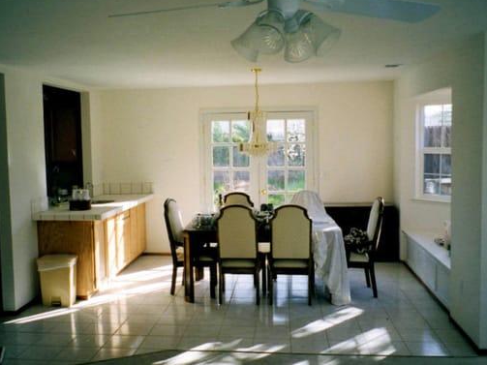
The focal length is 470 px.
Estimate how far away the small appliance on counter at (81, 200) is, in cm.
532.0
